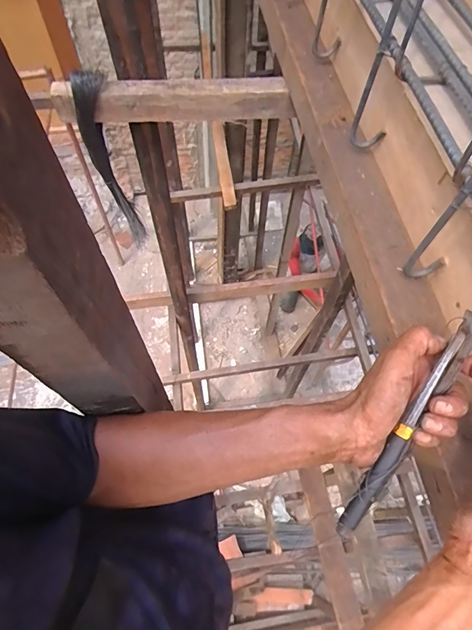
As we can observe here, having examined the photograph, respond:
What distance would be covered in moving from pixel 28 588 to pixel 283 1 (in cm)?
96.5

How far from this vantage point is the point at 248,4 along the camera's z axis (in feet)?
5.455

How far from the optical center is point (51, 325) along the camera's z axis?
208mm

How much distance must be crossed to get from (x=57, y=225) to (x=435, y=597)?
325mm

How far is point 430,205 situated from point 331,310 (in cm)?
124.6

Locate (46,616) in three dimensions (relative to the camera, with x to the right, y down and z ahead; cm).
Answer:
(-9.0, 14.3, 19.0)

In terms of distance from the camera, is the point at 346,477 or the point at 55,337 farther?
the point at 346,477

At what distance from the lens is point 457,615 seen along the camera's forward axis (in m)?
0.255

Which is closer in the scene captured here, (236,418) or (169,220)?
(236,418)

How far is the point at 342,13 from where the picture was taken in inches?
24.91

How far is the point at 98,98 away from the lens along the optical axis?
0.717 meters

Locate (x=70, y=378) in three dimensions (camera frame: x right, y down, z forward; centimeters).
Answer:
(-11.4, 4.4, 27.6)

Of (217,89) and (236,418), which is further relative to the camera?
(217,89)

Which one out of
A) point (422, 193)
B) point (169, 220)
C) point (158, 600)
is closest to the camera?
point (158, 600)

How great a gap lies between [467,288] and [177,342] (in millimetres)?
1294

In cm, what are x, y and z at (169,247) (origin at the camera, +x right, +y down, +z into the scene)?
(-19.8, -20.0, 119.3)

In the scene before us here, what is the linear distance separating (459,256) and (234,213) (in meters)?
2.318

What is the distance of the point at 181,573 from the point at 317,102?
2.187 ft

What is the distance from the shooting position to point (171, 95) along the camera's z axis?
737mm

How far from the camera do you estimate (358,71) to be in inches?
24.44

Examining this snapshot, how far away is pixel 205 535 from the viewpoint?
50.5cm

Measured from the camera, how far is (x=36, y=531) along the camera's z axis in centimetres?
22.9

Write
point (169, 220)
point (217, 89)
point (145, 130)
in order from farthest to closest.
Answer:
point (169, 220) → point (145, 130) → point (217, 89)
